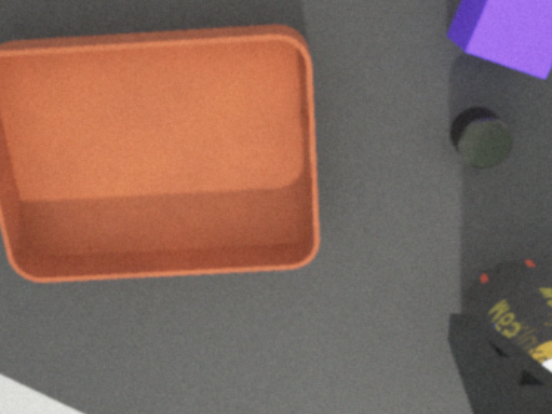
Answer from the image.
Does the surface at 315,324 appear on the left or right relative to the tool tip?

Right.

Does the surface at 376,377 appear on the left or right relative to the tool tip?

Right.

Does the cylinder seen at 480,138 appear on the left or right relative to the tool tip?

Right.

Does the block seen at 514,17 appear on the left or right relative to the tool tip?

Right.

